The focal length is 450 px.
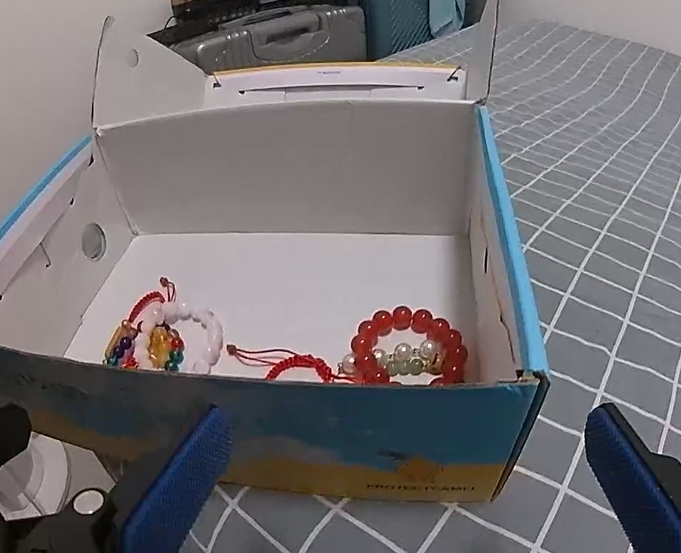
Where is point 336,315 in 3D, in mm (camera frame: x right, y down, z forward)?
(-3, 27, 314)

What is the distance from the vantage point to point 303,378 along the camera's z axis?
0.275 meters

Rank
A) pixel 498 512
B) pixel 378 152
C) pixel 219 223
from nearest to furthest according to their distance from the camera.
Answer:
1. pixel 498 512
2. pixel 378 152
3. pixel 219 223

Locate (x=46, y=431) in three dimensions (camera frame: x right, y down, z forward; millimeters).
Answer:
(-196, 96, 231)

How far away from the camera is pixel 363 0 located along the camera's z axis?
908 mm

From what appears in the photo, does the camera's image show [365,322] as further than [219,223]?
No

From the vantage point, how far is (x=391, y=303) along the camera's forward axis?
1.035ft

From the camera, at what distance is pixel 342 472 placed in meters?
0.187

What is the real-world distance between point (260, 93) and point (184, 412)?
0.482m

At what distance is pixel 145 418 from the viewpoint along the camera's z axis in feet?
0.584

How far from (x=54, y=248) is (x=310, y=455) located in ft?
0.915

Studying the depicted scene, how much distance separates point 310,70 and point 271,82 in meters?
0.053

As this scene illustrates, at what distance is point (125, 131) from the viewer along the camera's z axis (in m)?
0.346

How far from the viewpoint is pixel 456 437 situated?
153mm

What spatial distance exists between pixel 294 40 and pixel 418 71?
1.373ft

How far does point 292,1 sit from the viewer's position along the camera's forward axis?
0.853m

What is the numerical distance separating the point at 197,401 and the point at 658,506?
0.491 feet

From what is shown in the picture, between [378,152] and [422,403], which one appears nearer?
[422,403]

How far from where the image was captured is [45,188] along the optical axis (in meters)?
0.295

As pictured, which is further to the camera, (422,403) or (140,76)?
(140,76)

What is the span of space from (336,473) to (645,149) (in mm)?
640

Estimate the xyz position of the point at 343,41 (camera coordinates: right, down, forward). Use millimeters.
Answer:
(-10, -519, 893)

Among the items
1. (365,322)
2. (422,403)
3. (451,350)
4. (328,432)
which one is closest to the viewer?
(422,403)
